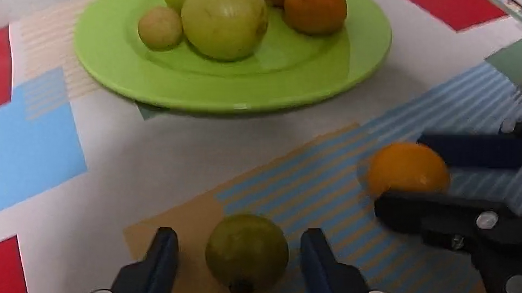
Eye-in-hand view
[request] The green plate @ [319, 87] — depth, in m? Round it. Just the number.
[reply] 0.16
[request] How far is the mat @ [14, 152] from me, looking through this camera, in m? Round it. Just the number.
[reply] 0.16
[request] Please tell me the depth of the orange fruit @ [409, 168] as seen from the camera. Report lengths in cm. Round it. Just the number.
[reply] 12
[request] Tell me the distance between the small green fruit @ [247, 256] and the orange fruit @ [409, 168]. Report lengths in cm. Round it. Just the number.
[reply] 7
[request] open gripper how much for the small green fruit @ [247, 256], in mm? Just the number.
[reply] 28
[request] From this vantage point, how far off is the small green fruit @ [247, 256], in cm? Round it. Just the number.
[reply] 10
